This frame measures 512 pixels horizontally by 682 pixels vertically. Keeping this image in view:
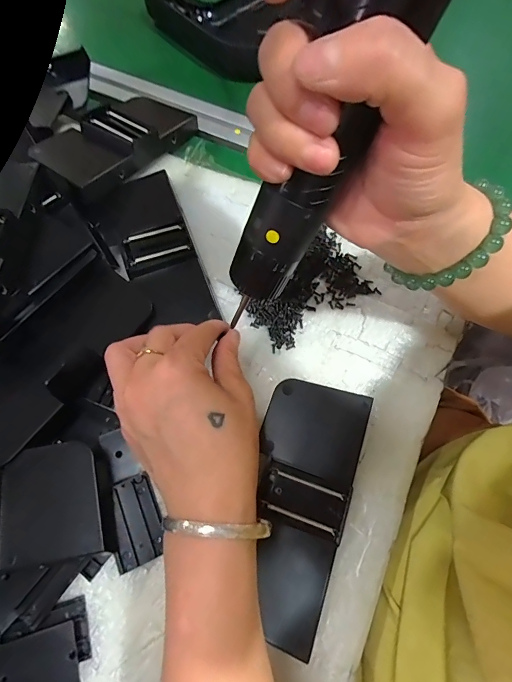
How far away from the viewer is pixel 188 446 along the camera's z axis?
7.47 inches

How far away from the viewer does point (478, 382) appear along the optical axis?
80.0 centimetres

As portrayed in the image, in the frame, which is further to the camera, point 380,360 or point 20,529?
point 380,360

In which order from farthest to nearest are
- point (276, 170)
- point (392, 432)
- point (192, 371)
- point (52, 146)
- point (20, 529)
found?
point (52, 146) > point (392, 432) > point (20, 529) > point (192, 371) > point (276, 170)

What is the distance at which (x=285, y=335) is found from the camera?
1.052 feet

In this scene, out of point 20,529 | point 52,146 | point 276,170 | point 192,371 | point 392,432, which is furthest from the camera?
point 52,146

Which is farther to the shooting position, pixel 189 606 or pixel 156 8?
pixel 156 8

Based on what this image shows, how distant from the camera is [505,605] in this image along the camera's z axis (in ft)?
0.556

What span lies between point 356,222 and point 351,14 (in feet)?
0.263

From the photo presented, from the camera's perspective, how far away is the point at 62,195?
32.7 cm

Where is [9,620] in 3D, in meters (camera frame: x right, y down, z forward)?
(-0.156, 0.178, 0.242)

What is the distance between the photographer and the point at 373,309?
1.072ft

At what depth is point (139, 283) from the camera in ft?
1.039

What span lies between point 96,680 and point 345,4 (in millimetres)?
364

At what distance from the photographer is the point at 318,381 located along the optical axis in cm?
30.9

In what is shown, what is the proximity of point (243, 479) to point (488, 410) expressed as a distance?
0.782 m

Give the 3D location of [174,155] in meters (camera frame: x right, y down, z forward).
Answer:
(-0.086, -0.194, 0.399)

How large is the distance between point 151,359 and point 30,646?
199 mm

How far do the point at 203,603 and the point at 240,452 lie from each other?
6.7 centimetres

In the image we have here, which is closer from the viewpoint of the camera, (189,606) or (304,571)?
(189,606)

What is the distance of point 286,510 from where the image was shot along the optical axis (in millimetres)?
249

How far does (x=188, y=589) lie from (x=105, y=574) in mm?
120

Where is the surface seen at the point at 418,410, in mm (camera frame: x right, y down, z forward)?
(126, 54, 297)
